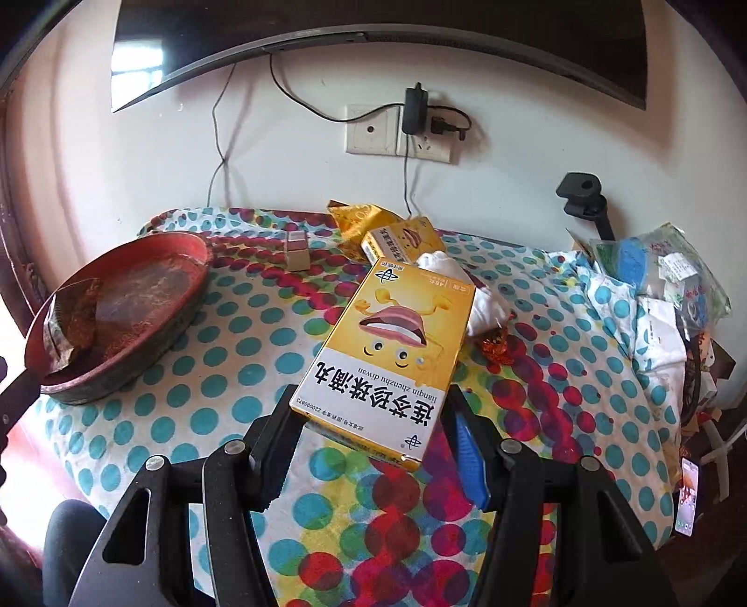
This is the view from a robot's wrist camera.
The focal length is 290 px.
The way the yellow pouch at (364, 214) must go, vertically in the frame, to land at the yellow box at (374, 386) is down.
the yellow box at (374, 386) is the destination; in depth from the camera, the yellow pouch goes closer
